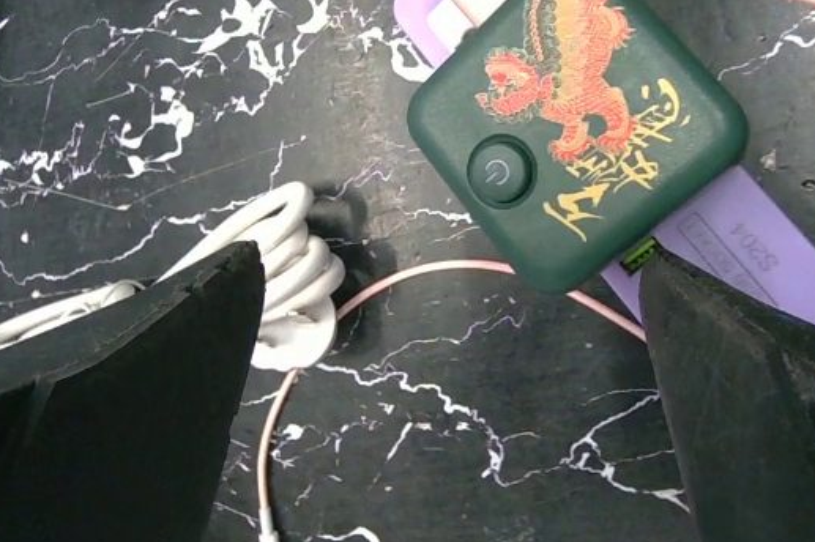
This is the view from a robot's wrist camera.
Prompt: If a horizontal line sweeps up the photo from its bottom edge, which would it touch first, the purple power strip or the green adapter?
Response: the purple power strip

Prompt: Tap the green adapter on its right side, camera view. Does the green adapter end up farther or closer, relative to the purple power strip?
Response: farther

Prompt: If the frame were rotated by one half-turn, where would the green adapter sit relative to the purple power strip, left or right?
Response: right

